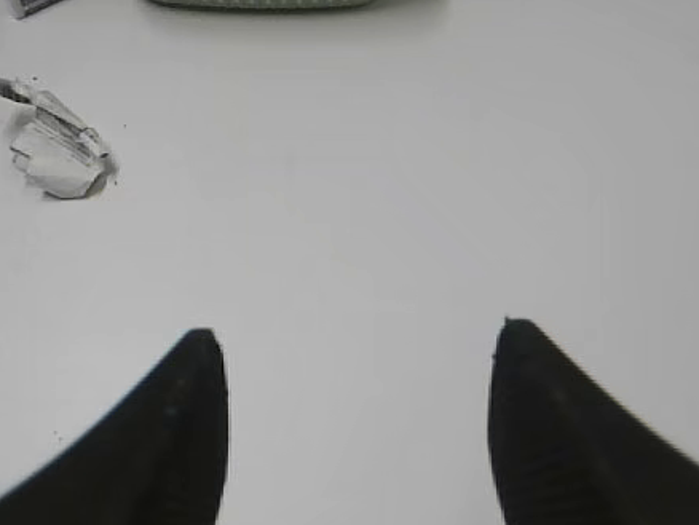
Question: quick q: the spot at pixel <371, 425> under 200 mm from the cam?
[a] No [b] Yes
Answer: a

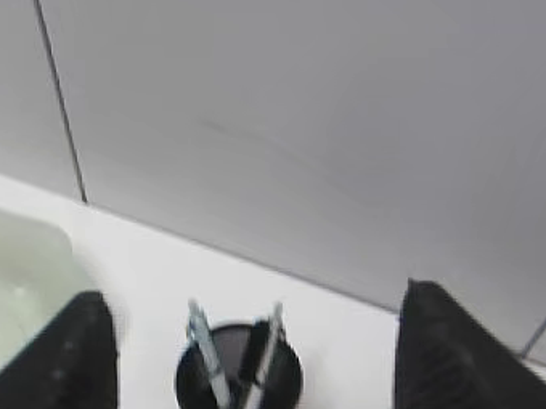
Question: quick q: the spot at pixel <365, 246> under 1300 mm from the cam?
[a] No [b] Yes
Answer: b

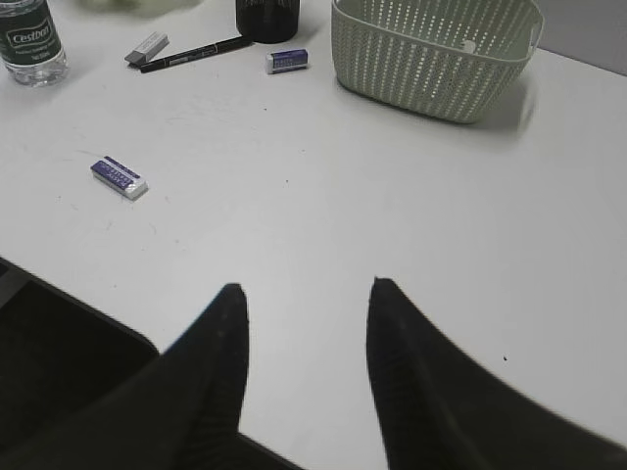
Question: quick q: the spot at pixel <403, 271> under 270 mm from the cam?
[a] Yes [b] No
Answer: b

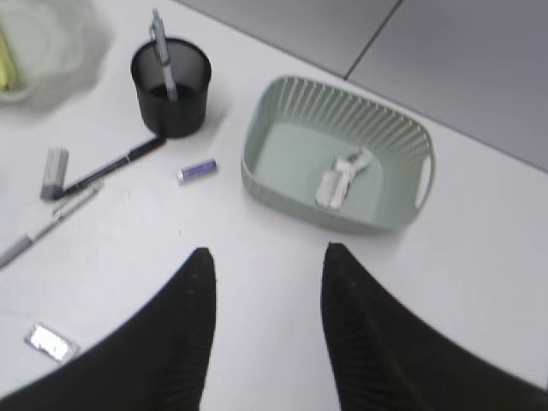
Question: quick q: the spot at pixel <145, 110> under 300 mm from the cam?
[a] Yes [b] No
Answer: b

